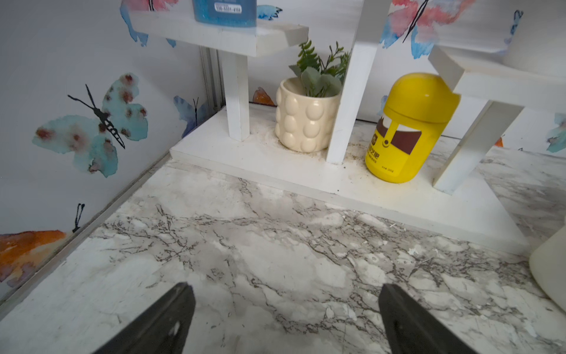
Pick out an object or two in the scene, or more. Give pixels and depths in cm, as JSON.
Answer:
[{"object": "yellow bottle", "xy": [404, 128], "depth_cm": 23.0}, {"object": "bobbled pot", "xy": [306, 119], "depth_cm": 27.5}]

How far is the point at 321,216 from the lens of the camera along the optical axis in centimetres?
24.5

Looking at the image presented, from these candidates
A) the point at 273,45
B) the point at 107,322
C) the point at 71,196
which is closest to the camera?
the point at 107,322

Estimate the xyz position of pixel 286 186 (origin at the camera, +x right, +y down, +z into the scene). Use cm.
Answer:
(0.1, 0.8, 26.8)

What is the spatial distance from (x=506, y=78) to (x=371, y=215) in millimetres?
164

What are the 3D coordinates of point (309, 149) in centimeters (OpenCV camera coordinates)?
(3.7, -4.4, 30.3)

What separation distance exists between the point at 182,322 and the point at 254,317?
90mm

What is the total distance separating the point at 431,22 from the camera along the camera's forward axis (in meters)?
0.366

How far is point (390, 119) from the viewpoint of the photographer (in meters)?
0.241

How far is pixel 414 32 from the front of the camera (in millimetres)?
379

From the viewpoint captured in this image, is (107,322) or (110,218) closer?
(107,322)

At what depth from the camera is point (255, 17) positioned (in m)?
0.203

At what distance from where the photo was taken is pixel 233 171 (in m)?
0.278

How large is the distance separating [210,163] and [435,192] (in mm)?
316

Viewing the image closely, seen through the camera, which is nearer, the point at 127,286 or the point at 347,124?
the point at 127,286

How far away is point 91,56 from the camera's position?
0.782 feet

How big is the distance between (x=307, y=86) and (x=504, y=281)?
1.016ft

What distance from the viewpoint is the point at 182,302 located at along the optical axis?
0.089m
